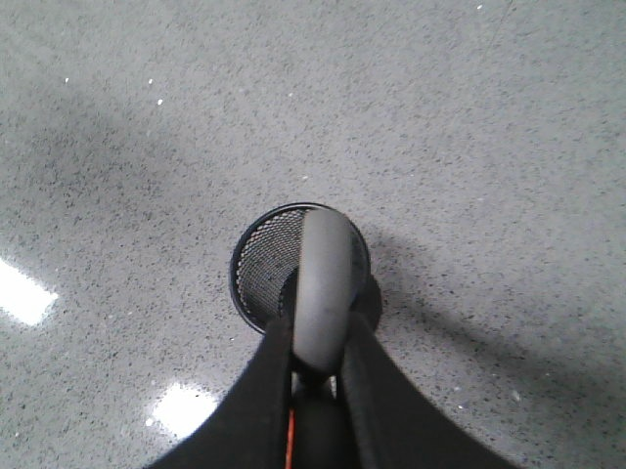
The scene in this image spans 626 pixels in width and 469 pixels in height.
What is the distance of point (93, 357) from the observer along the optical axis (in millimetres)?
401

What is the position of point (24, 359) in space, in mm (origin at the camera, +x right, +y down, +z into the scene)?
(-250, 116, 414)

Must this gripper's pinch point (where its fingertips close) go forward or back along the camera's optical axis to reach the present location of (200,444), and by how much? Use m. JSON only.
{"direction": "back", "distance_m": 0.050}

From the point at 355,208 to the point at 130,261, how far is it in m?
0.206

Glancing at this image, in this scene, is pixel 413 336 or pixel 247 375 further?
pixel 413 336

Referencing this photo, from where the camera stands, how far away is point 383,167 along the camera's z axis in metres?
0.414

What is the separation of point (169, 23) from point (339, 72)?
0.218 metres

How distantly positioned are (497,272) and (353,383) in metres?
0.304

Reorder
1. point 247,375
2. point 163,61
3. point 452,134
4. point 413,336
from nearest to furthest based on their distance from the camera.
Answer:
point 247,375, point 413,336, point 452,134, point 163,61

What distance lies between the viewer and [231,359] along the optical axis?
0.375 meters

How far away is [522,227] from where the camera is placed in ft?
1.210

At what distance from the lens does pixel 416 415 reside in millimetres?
72

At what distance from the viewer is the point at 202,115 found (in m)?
0.479

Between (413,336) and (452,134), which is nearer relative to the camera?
(413,336)

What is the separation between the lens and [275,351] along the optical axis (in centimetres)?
9.5

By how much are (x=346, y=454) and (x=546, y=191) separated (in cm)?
34.4

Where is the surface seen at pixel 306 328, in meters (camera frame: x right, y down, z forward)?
(-0.002, 0.020, 0.091)

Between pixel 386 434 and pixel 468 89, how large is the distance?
40.9cm

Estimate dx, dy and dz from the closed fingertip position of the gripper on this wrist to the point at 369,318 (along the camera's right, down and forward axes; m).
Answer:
(0.037, 0.036, 0.229)

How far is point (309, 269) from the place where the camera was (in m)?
0.094

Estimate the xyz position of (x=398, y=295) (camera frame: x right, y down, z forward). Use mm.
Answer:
(63, 55, 368)

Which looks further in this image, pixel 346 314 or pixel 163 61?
pixel 163 61

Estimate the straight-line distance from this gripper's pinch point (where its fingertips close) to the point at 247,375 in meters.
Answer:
0.033

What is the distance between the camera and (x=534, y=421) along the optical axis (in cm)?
31.6

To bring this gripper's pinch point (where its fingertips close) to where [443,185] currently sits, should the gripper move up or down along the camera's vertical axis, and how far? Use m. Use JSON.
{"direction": "up", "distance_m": 0.064}

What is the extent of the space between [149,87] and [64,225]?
0.166m

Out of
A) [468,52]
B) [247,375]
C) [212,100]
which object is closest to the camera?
[247,375]
